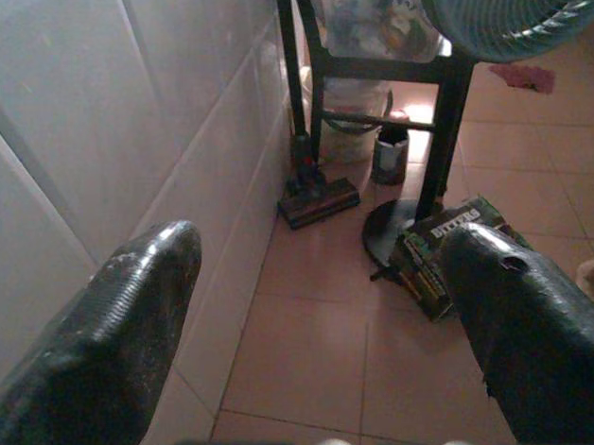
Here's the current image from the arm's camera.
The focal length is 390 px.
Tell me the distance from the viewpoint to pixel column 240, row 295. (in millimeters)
797
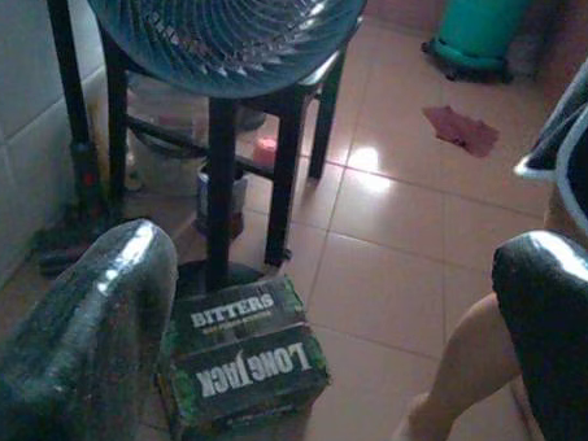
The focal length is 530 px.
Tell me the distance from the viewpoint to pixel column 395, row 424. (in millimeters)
827
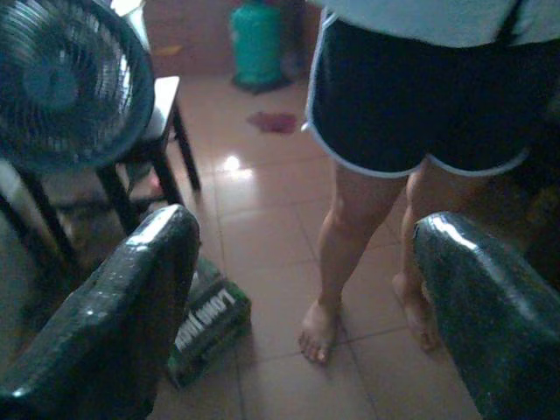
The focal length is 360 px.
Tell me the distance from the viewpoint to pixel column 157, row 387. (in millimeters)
75
